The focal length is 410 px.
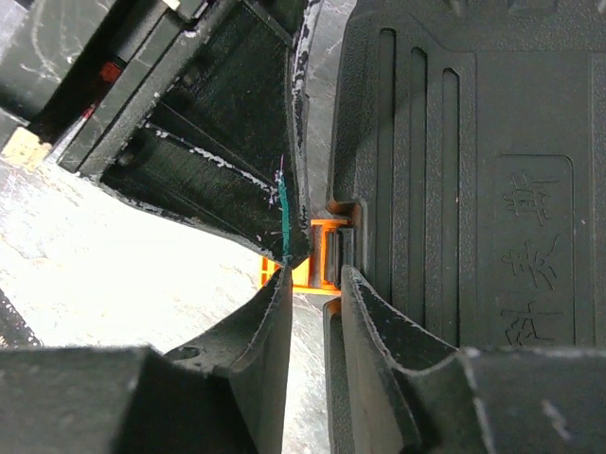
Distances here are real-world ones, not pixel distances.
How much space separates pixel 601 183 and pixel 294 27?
12.1 centimetres

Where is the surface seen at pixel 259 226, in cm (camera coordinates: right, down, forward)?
(-1.4, 0.0, 14.1)

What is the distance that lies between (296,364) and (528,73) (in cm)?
16.9

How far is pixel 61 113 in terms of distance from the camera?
9.2cm

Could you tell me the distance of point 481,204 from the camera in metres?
0.145

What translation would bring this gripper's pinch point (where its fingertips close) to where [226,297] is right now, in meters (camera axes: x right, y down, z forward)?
(-0.046, 0.020, 0.070)

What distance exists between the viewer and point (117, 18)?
0.288ft

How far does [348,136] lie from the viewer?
0.497 feet

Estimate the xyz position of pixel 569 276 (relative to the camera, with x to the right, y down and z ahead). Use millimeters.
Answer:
(95, 18, 140)

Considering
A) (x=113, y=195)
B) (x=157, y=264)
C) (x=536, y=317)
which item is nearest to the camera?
(x=113, y=195)

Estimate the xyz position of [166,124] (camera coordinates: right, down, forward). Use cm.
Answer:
(-3.7, -2.8, 11.3)

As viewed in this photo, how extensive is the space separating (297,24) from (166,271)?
0.161m

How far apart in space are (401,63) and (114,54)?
0.330 feet

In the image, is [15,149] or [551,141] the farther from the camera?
[551,141]

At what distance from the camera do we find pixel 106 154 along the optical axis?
0.104 metres

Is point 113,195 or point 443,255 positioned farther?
point 443,255

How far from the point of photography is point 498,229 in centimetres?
14.3

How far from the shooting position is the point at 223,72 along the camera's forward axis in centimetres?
10.8

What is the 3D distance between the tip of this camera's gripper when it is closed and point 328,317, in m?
0.022

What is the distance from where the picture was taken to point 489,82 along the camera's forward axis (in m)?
0.148

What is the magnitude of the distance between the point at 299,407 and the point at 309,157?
5.16 inches

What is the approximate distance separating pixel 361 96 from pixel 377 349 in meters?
0.106

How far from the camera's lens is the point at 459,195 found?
0.146 metres

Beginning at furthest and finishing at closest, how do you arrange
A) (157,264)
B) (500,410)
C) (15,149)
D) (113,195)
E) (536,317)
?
(157,264), (536,317), (113,195), (15,149), (500,410)

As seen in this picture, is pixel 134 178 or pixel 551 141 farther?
pixel 551 141

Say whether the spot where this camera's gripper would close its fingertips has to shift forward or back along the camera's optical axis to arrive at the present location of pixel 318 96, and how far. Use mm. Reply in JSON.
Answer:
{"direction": "forward", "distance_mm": 68}

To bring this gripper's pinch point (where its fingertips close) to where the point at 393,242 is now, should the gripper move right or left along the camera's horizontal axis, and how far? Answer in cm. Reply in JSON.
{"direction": "right", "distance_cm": 2.7}
